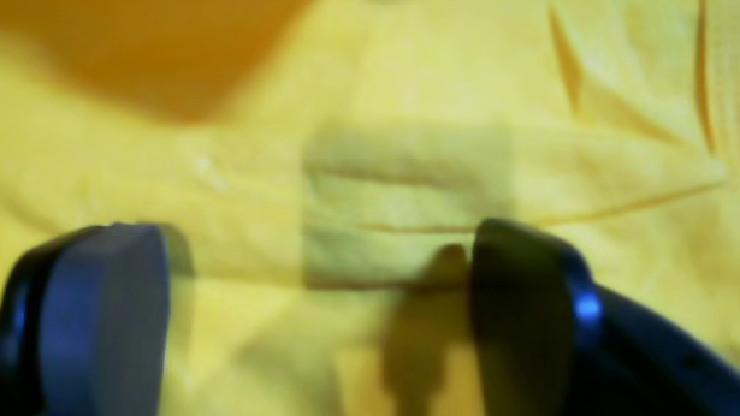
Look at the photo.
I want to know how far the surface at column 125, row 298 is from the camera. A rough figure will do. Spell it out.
Nine centimetres
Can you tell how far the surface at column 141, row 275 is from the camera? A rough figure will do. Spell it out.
Nine centimetres
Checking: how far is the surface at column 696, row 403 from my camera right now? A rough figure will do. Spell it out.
Seven centimetres
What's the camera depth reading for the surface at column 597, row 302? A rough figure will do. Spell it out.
Eight centimetres
